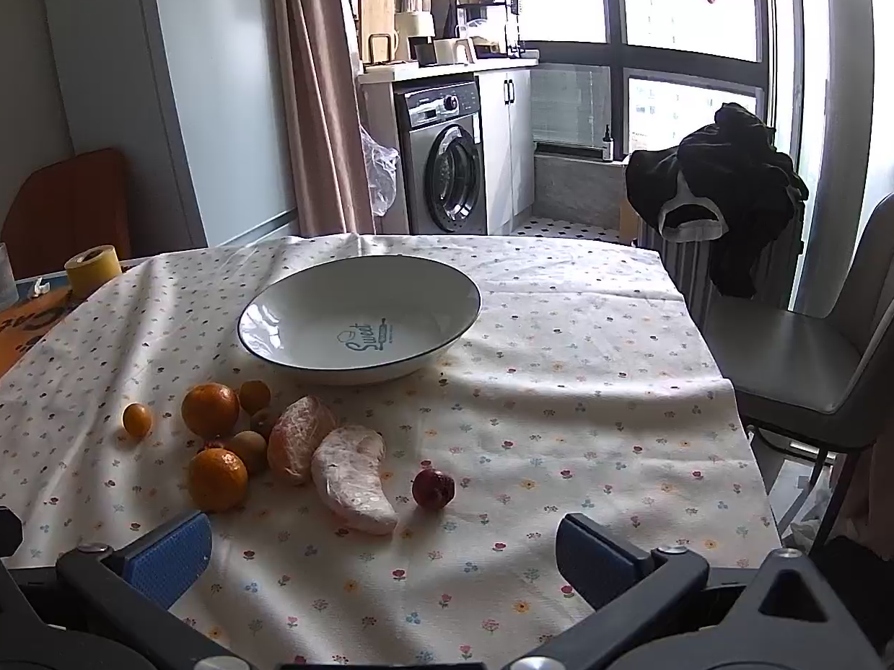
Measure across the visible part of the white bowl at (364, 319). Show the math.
Real span ≈ 20.2 cm
Edge pixels: (238, 324), (477, 316)
Span in the image = √((477 - 238)² + (324 - 316)²) = 239 px
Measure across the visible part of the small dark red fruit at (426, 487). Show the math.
Real span ≈ 2.5 cm
Edge pixels: (412, 482), (453, 497)
Span in the image = √((453 - 412)² + (497 - 482)²) = 44 px
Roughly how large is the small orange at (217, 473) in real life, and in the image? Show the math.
Real span ≈ 3.9 cm
Edge pixels: (217, 448), (217, 511)
Span in the image = 511 - 448 = 63 px
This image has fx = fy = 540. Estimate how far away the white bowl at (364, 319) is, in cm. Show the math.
Distance from the camera = focal length × real span / span in the image = 540 × 20.2 / 239 = 45.6 cm
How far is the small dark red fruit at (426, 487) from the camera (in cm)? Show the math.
Distance from the camera = focal length × real span / span in the image = 540 × 2.5 / 44 = 30.7 cm
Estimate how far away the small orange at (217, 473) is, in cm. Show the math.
Distance from the camera = focal length × real span / span in the image = 540 × 3.9 / 63 = 33.4 cm
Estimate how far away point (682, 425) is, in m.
0.335
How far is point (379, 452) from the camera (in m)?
0.345
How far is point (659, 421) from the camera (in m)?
0.341
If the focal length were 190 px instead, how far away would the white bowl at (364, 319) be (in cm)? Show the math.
Distance from the camera = focal length × real span / span in the image = 190 × 20.2 / 239 = 16.1 cm
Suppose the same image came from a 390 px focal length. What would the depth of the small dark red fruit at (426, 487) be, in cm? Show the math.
Distance from the camera = focal length × real span / span in the image = 390 × 2.5 / 44 = 22.2 cm
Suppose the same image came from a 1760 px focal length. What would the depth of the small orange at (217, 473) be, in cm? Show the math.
Distance from the camera = focal length × real span / span in the image = 1760 × 3.9 / 63 = 109.0 cm
